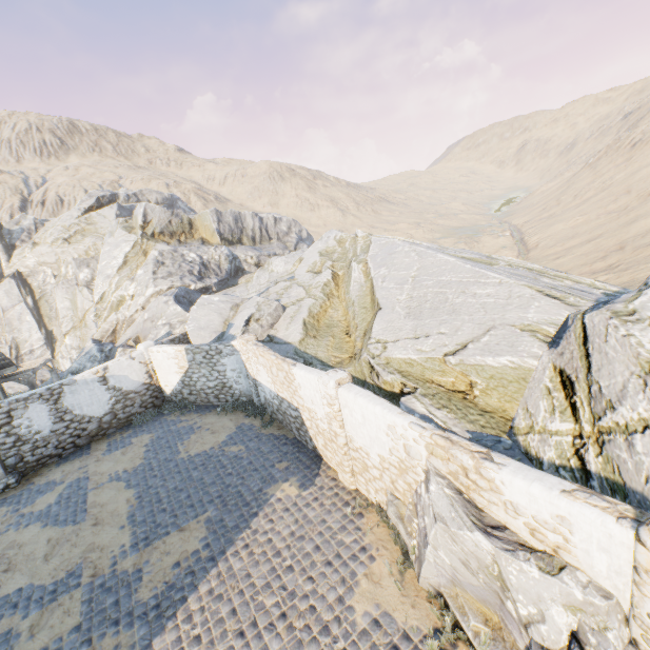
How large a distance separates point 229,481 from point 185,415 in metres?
6.02

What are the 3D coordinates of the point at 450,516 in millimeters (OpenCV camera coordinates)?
(2036, 3106, 5442)

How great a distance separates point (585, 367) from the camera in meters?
5.76

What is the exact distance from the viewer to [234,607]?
6.78m

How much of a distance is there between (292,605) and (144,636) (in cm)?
292

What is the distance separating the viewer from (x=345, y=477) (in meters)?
9.23

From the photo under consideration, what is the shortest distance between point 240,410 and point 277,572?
806 centimetres

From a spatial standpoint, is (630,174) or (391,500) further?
(630,174)

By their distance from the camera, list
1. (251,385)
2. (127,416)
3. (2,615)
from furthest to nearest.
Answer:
(127,416) → (251,385) → (2,615)

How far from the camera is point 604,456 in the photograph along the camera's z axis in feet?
16.9

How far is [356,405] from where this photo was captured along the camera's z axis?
7.77m

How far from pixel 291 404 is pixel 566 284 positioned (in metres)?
9.88

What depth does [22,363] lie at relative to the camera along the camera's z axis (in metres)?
18.1

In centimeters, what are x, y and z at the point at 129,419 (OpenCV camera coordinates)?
(-906, 439, 1572)

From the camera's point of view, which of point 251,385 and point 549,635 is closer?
point 549,635

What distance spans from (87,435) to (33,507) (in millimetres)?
3661

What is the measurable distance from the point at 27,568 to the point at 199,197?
72.2 m

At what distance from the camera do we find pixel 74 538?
31.0 feet

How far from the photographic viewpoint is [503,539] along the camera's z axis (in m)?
4.97

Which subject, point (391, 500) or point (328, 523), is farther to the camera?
point (328, 523)

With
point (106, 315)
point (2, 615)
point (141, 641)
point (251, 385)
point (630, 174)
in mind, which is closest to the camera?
point (141, 641)

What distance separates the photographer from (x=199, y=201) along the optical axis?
69.0 meters

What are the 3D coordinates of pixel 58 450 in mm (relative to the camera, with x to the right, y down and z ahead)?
(-10821, 5096, 13840)
